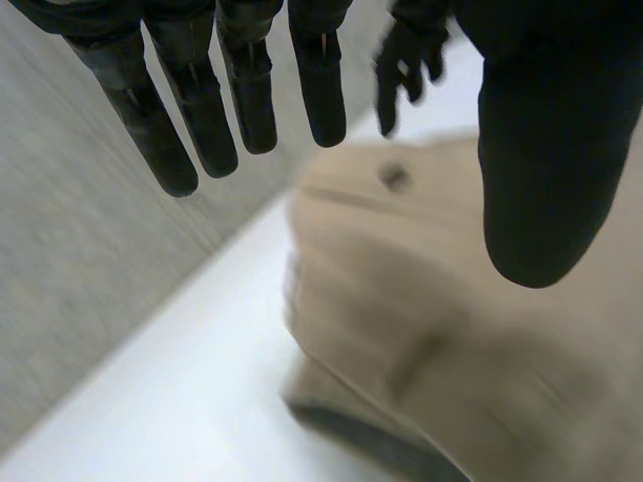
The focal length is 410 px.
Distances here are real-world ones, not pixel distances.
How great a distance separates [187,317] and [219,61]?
0.426 metres

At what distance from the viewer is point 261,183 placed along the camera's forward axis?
0.742 meters

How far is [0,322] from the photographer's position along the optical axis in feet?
1.836

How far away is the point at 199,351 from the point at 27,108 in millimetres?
415

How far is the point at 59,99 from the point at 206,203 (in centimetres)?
25.1

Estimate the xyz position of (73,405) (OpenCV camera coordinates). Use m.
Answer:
(-0.319, 0.212, 0.520)

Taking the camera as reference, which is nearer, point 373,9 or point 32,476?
point 32,476

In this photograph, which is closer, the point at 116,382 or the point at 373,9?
the point at 116,382

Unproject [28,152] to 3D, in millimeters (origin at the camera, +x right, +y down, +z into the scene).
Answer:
(-402, -121, 560)

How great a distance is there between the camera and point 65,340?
60.2 cm

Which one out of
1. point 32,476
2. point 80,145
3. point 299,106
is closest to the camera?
point 32,476

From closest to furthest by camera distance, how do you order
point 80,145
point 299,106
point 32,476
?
point 32,476 → point 80,145 → point 299,106

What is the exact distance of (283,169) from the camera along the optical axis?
0.762 metres

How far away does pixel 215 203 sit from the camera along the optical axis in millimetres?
702

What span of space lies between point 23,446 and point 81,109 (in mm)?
460

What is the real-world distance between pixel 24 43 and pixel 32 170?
168mm

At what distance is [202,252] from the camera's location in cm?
69.7

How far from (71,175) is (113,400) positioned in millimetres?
327

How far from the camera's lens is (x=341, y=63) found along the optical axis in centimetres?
81.0

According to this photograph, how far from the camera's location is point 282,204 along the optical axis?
671 mm

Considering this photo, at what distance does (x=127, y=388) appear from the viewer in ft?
1.550

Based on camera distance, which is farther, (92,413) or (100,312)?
(100,312)

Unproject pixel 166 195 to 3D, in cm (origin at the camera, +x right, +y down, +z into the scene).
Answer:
(-24.8, -7.2, 65.9)
